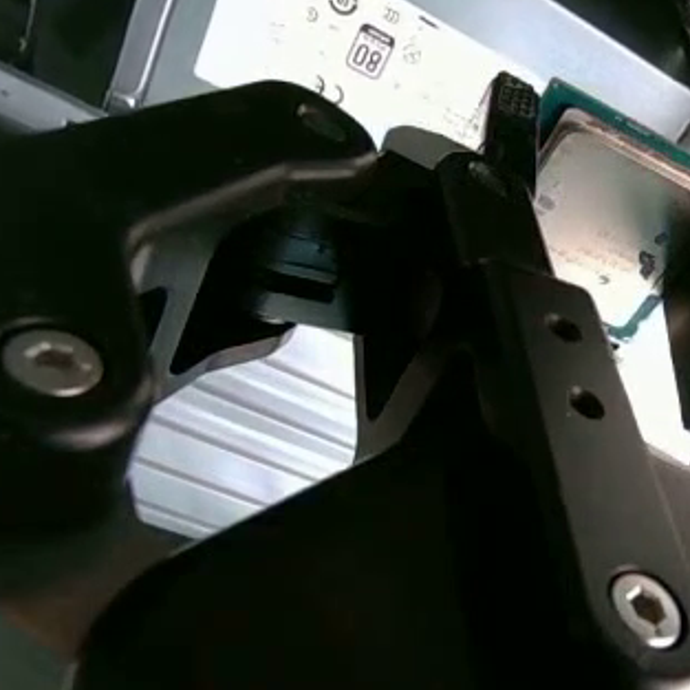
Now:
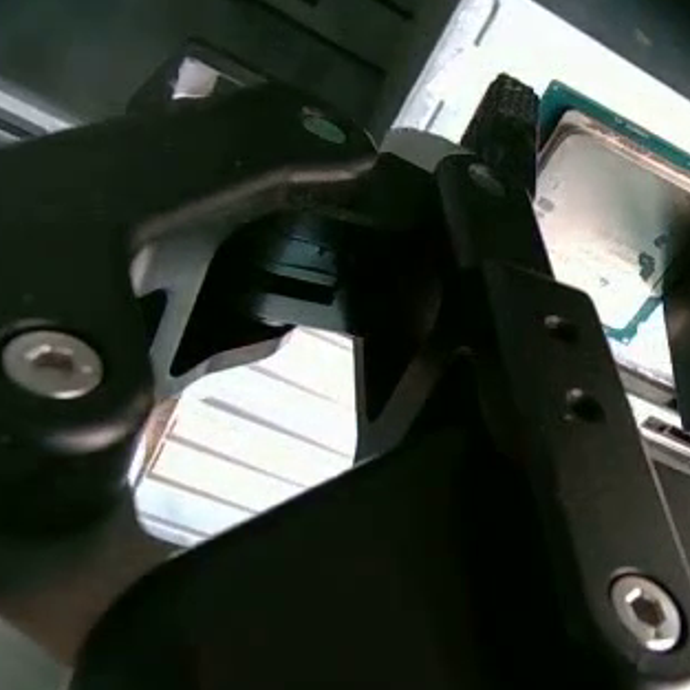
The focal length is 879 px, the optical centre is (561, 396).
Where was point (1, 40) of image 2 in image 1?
out of view
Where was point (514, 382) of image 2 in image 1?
on the gripper
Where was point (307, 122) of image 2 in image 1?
on the gripper
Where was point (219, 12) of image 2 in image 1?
out of view
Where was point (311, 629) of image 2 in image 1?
on the gripper
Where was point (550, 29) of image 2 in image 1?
out of view
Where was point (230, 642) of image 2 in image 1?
on the gripper
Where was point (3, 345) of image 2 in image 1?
on the gripper
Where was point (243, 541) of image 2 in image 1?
on the gripper
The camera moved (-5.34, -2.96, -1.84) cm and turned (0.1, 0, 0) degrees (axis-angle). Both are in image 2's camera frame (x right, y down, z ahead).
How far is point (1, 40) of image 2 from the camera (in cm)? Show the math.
Match in image 1: out of view, so can't triangulate
Estimated depth ≈ 25.4 cm
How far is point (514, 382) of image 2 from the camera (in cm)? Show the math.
Match in image 1: it moves with the camera, so can't triangulate
Estimated depth ≈ 8.3 cm
